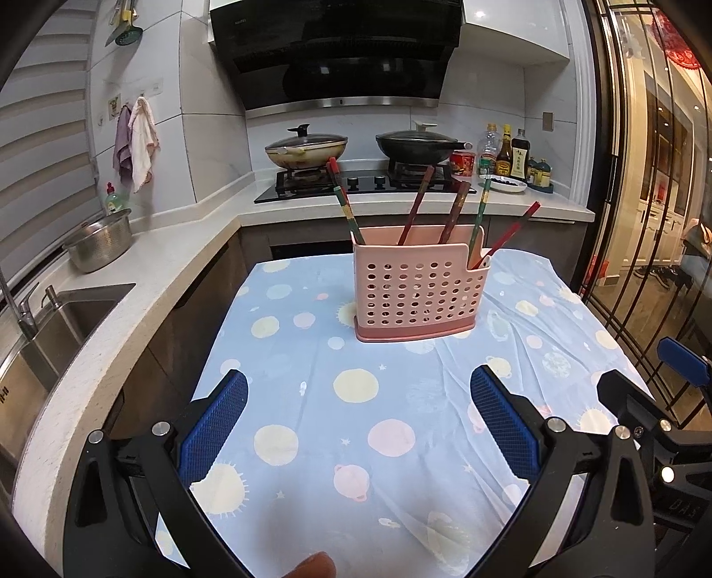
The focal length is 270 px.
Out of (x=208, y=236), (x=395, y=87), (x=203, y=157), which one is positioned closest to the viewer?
(x=208, y=236)

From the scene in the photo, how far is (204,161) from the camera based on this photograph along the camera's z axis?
741 millimetres

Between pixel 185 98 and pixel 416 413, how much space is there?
0.966m

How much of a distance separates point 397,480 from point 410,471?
1.6 centimetres

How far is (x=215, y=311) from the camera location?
61.6cm

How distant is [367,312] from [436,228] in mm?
148

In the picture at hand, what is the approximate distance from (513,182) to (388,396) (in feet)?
3.416

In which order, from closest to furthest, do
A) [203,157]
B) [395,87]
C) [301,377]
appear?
[301,377], [203,157], [395,87]

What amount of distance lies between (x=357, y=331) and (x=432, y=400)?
0.485 feet

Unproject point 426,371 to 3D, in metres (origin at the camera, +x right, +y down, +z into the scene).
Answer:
(0.088, 0.104, 0.328)

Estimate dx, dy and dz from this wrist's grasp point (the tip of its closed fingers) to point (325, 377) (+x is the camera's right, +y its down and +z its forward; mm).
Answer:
(-38, 75, 195)

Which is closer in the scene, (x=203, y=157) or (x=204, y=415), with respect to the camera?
(x=204, y=415)

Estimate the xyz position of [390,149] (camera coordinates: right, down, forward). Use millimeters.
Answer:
(122, -511, 908)

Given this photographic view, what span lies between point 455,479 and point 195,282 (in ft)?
1.905

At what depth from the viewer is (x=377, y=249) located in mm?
300

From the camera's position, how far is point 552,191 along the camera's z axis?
960 millimetres

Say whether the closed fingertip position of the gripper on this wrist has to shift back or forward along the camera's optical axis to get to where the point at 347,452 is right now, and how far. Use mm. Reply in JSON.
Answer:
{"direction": "forward", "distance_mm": 111}

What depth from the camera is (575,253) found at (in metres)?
0.868

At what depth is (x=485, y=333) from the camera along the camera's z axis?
1.240ft

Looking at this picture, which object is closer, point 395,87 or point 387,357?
point 387,357

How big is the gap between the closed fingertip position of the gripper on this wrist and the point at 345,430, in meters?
0.176

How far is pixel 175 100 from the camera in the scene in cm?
53.0

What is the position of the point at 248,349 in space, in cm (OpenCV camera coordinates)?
(-15.7, 8.7, 36.7)

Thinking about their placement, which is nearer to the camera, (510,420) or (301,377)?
(510,420)

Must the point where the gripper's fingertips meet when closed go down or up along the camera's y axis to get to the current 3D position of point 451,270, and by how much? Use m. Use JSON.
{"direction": "up", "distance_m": 0.057}

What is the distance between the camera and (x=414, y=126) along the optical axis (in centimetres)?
111.8

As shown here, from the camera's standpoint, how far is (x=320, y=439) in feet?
0.832
